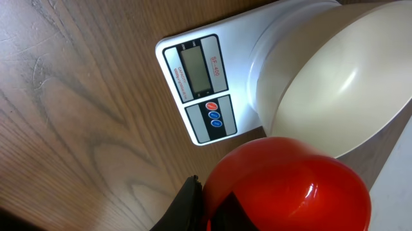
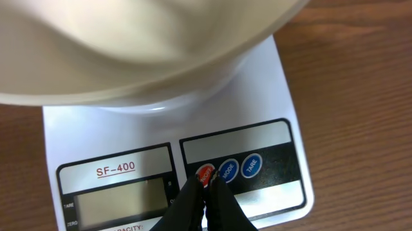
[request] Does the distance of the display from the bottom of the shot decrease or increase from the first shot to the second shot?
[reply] decrease
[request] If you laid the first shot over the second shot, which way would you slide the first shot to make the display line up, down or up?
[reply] down
